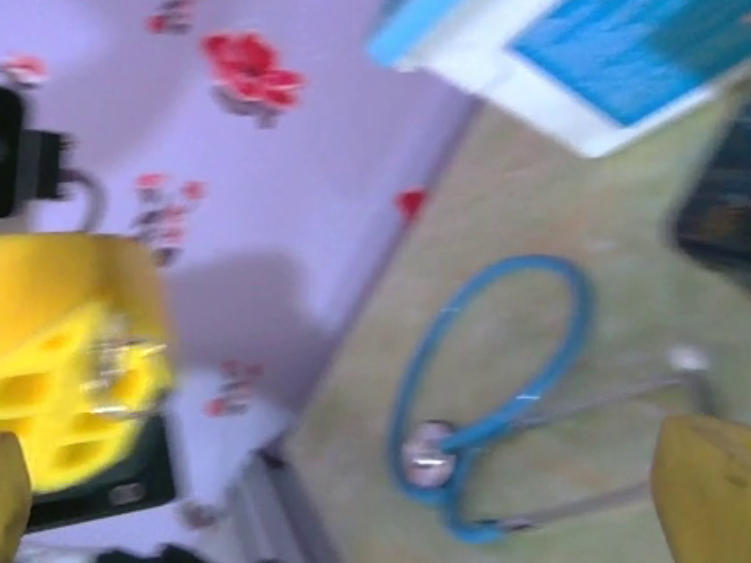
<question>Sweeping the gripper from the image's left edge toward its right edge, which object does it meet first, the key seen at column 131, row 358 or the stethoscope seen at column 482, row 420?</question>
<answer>the key</answer>
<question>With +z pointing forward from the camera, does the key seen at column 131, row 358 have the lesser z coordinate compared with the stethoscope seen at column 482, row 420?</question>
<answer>yes</answer>
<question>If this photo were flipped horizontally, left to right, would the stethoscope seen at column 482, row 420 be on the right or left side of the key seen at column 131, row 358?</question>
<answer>left</answer>
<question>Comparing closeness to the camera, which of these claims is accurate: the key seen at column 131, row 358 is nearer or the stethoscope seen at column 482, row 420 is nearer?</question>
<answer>the key is nearer</answer>
